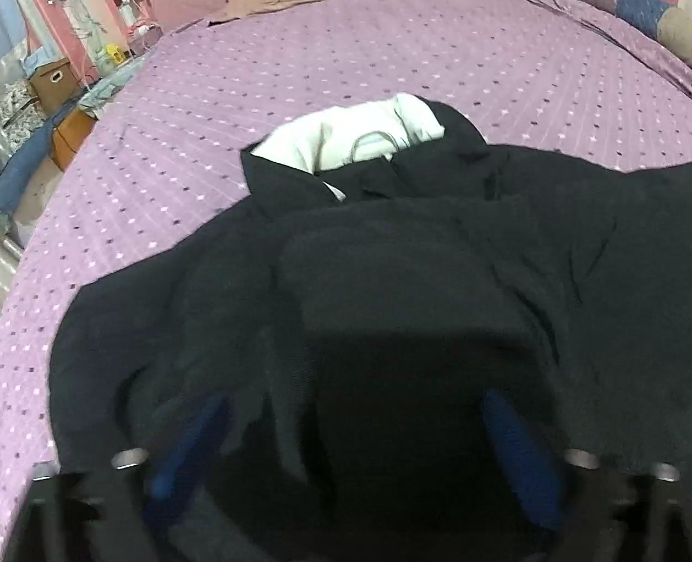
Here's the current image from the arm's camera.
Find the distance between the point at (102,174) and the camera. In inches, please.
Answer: 16.2
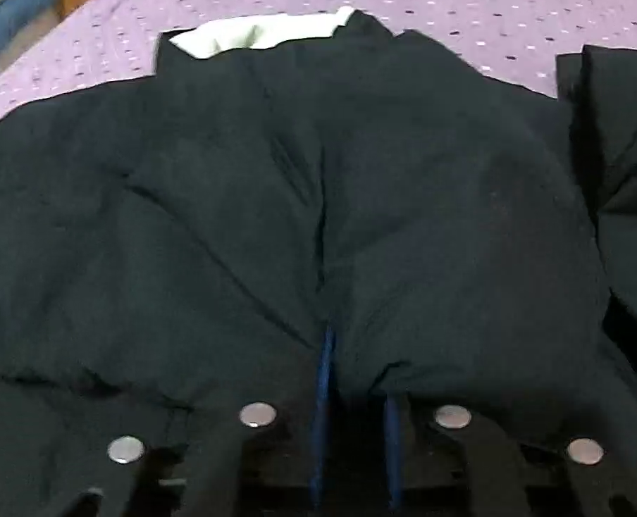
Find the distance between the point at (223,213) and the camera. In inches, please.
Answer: 6.0
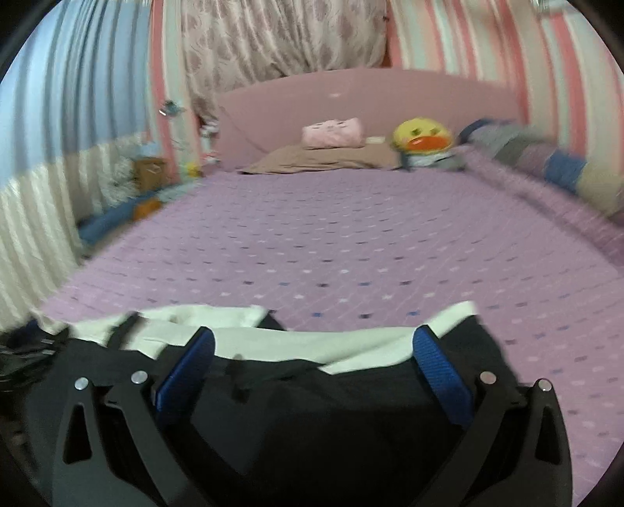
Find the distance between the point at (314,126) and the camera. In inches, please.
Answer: 40.6
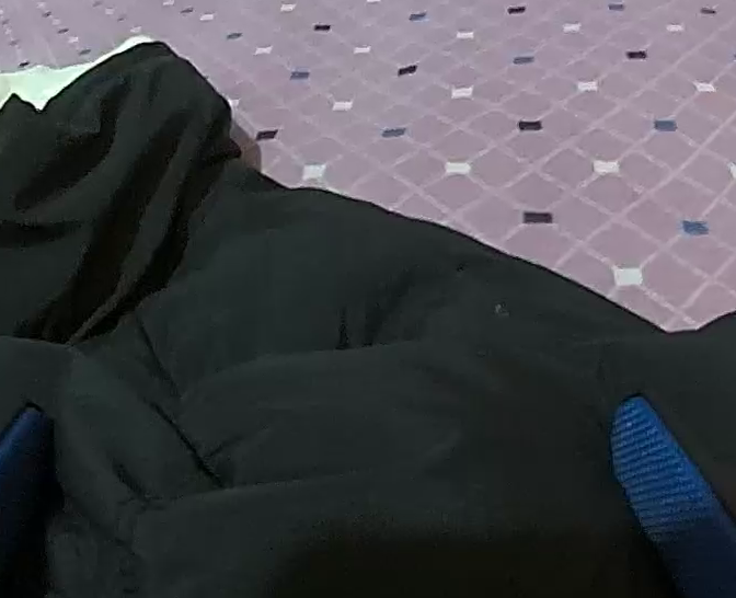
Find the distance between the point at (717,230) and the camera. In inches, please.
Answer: 6.9
